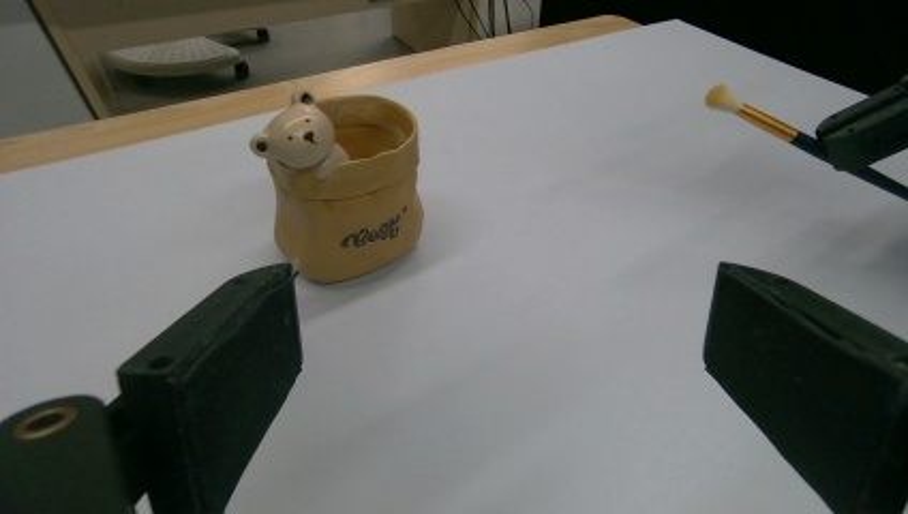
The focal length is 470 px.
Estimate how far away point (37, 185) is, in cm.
31.4
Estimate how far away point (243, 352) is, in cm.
7.2
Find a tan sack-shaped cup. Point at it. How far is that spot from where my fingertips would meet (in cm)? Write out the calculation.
Where the fingertips would meet: at (496, 283), depth: about 11.2 cm
Tan sack-shaped cup: at (347, 193), depth: about 22.1 cm
Ahead = object depth - fingertip depth = 22.1 - 11.2 = 10.9 cm
Right of the fingertips: about -6.0 cm
Down from the fingertips: about -3.6 cm
Total distance = sqrt(ahead^2 + right^2 + down^2) = sqrt(10.9^2 + (-6.0)^2 + (-3.6)^2) = 13.0 cm
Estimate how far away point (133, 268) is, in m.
0.264
